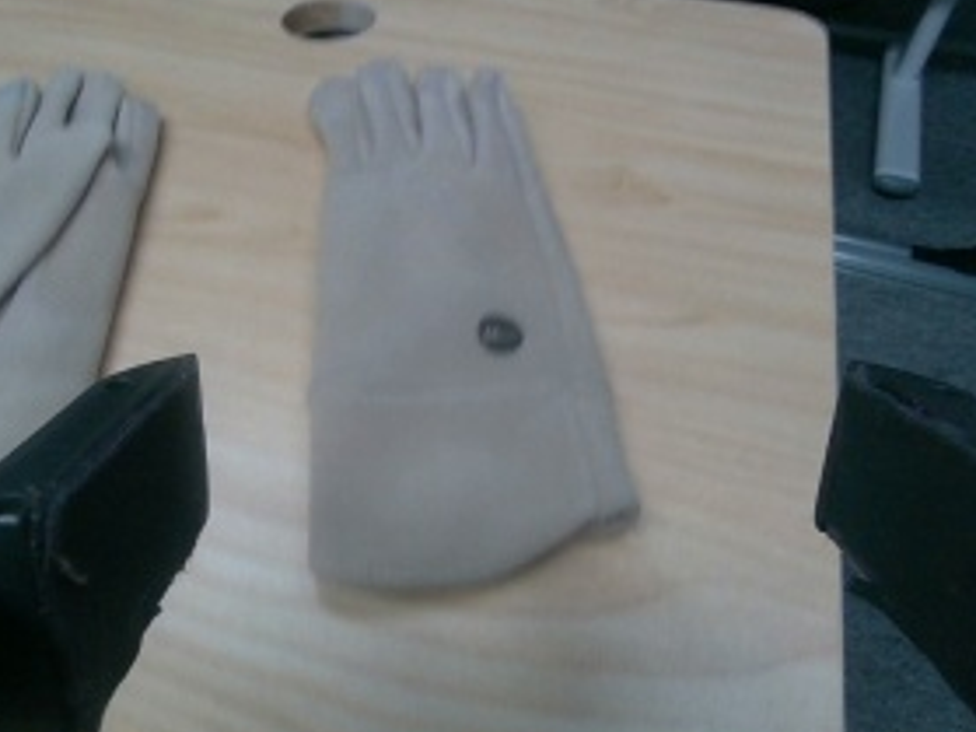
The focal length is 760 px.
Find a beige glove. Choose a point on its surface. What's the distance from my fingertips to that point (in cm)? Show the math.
Where the fingertips would meet: at (496, 408), depth ≈ 11.2 cm
Beige glove: at (470, 467), depth ≈ 20.5 cm
Forward = object depth - fingertip depth = 20.5 - 11.2 = 9.3 cm
Right of the fingertips ≈ 0.0 cm
Down from the fingertips ≈ 2.1 cm
Straight-line distance = √(forward² + right² + down²) = √(9.3² + 0.0² + 2.1²) = 9.5 cm
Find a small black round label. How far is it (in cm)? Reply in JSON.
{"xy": [501, 337], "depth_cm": 23.3}
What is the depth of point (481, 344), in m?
0.23
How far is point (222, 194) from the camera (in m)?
0.30
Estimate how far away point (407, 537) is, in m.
0.20
